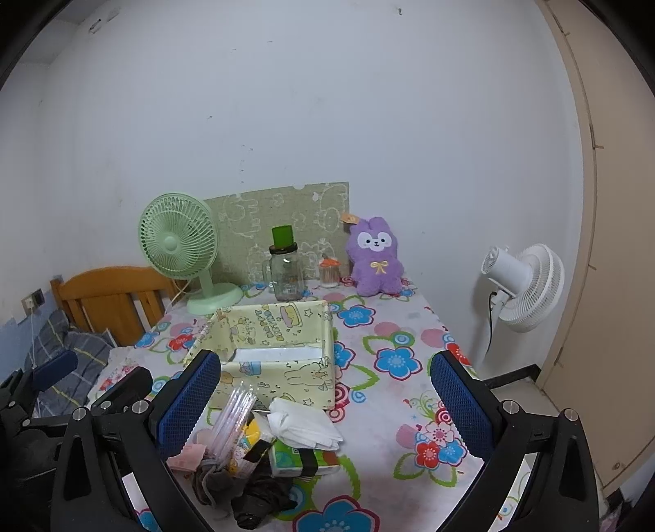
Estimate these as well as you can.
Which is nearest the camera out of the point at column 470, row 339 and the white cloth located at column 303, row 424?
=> The white cloth located at column 303, row 424, it seems.
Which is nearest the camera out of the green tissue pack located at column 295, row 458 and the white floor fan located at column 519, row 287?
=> The green tissue pack, it seems.
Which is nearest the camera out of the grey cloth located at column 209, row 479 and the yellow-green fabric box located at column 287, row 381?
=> The grey cloth, it seems.
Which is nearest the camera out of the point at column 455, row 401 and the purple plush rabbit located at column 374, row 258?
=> The point at column 455, row 401, it seems.
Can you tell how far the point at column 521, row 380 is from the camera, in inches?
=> It's 40.1 in away.
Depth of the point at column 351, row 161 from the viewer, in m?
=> Roughly 0.639 m from the viewpoint.
